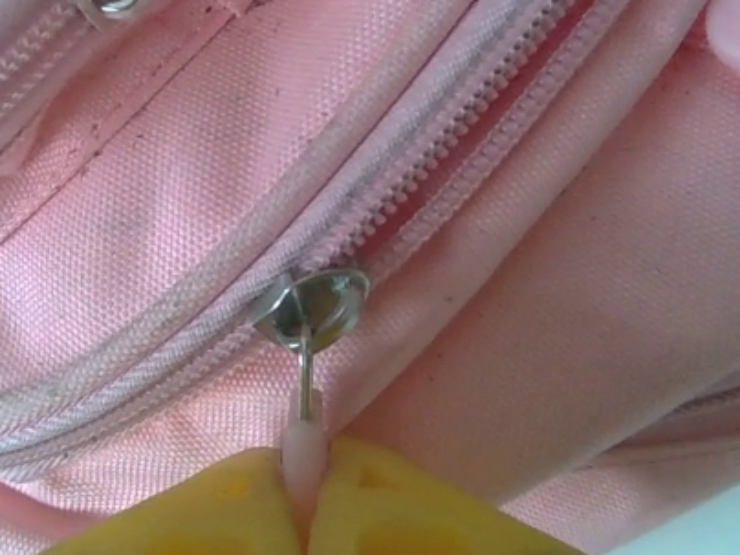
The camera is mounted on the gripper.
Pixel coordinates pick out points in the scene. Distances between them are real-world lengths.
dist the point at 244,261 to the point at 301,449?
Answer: roughly 0.02 meters
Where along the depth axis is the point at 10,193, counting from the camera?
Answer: Depth: 0.09 meters.
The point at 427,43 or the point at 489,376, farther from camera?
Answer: I'd go with the point at 489,376.
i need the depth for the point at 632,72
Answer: 0.09 meters, roughly.
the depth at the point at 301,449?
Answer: It's 0.09 meters away.
